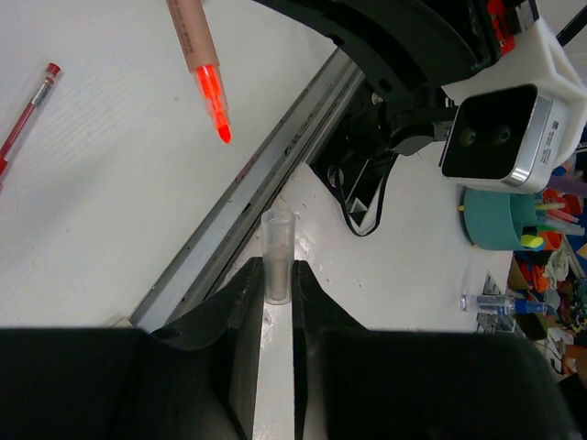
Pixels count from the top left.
[request] Estimate the distance between the camera and the spot at pixel (229, 269). Use millimetres.
[reply] 352 millimetres
[request] What is the depth value of the spot at pixel (277, 220), in millimetres?
[reply] 125 millimetres
[request] Estimate the distance between the camera and the spot at pixel (312, 175). Use millimetres.
[reply] 439 millimetres
